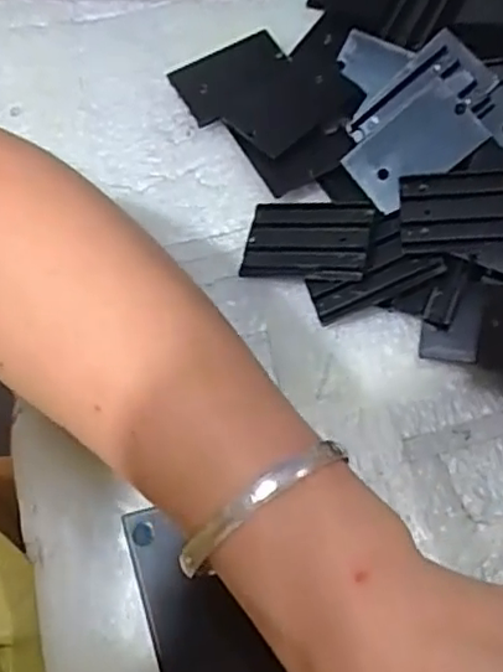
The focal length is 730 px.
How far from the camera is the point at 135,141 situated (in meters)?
0.35

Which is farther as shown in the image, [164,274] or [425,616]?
[164,274]

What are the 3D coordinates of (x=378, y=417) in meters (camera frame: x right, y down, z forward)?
(0.050, 0.032, 0.286)

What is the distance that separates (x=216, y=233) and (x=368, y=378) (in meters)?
0.10

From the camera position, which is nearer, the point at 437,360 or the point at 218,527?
the point at 218,527

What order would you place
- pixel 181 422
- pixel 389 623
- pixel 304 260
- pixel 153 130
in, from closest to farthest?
pixel 389 623 < pixel 181 422 < pixel 304 260 < pixel 153 130

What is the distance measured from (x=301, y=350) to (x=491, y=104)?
0.14m

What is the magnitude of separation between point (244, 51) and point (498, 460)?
233 mm

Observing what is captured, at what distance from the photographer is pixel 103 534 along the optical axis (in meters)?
0.28

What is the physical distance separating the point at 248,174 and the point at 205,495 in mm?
190

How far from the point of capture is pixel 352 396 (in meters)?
0.29

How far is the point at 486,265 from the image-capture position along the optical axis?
0.29m

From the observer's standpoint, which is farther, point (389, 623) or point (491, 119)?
point (491, 119)

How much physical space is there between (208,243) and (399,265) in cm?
8.7

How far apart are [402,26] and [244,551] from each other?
26.3 cm

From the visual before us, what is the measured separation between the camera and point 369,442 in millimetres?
282

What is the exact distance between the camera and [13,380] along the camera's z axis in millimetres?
232

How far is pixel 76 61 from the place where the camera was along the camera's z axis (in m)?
0.37

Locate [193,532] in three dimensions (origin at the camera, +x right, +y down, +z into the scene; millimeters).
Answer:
(-15, 52, 195)

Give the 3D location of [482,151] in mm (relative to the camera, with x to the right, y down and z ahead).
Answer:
(97, -77, 301)

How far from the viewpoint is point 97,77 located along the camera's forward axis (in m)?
0.36

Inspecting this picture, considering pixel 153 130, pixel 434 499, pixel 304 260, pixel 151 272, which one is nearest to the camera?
pixel 151 272

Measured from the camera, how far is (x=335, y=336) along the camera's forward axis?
0.30 m
